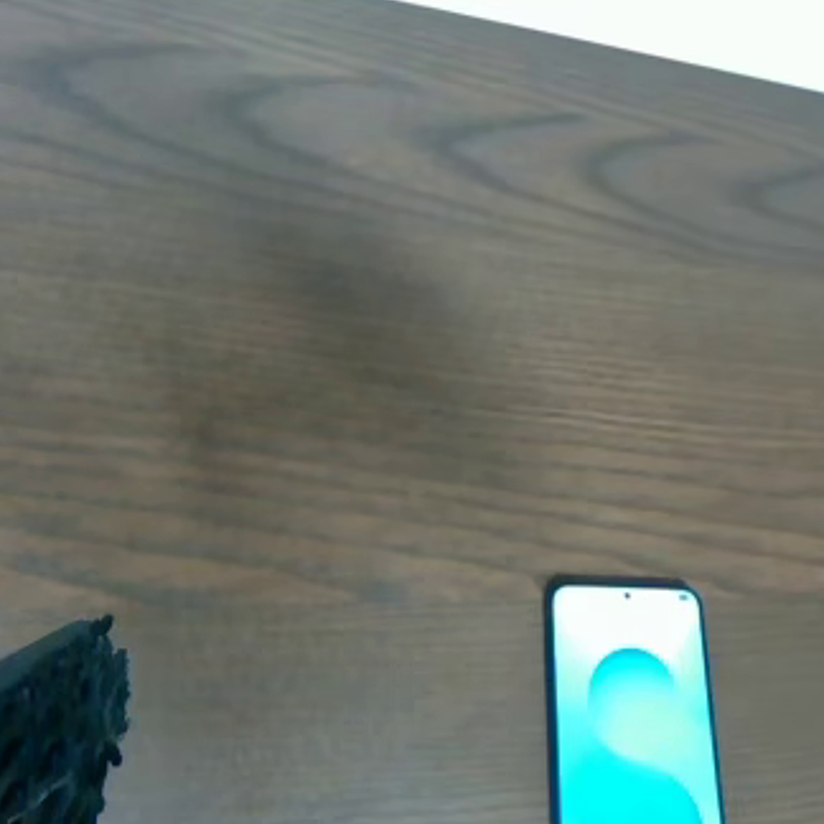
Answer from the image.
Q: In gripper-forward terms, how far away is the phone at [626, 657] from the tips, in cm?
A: 20.3
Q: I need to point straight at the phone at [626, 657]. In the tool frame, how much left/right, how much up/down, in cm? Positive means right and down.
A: (+5.1, +19.8)
